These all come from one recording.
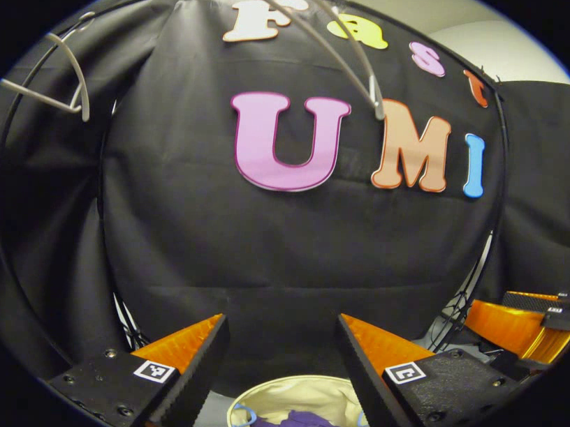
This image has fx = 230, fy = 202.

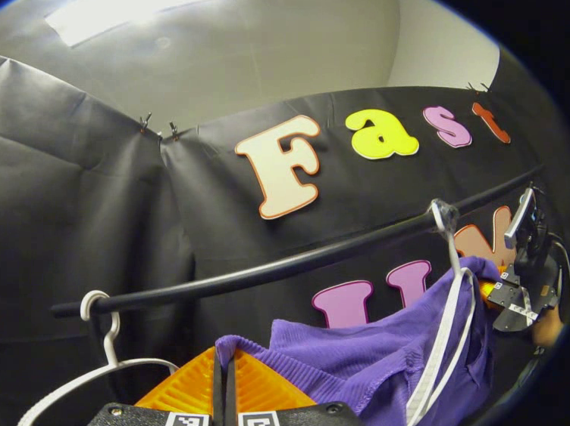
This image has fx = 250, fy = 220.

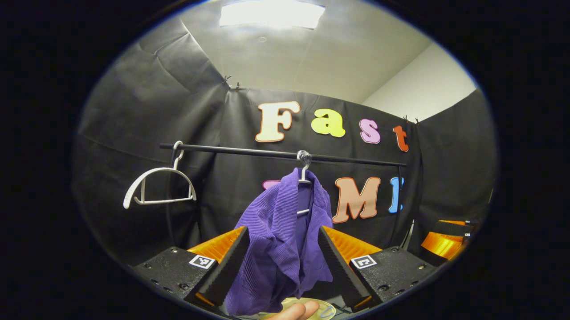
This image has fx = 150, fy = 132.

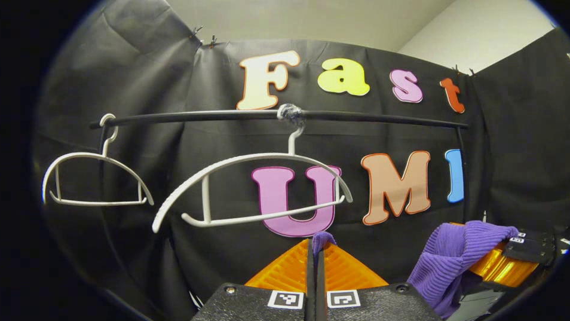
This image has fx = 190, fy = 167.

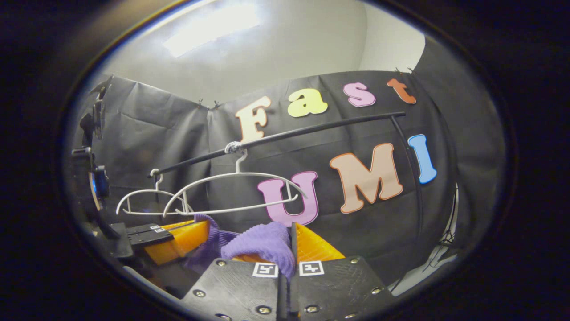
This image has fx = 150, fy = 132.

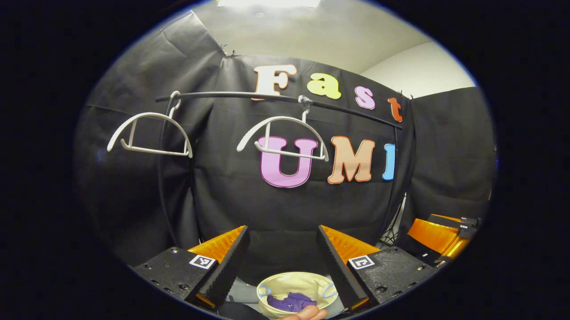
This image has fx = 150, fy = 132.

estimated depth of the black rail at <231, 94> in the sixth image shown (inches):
11
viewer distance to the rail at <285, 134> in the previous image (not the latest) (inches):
14
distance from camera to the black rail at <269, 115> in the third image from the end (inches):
11
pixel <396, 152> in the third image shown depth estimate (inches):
31
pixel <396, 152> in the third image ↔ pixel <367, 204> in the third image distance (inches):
19
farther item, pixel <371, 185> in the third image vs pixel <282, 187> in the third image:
pixel <371, 185> in the third image
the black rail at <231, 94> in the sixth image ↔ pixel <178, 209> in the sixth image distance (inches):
22
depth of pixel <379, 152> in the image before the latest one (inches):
23
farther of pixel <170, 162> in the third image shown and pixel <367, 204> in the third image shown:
pixel <367, 204> in the third image shown
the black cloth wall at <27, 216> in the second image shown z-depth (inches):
8
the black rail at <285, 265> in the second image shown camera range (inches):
7
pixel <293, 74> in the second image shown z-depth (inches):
52
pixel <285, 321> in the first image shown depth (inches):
22
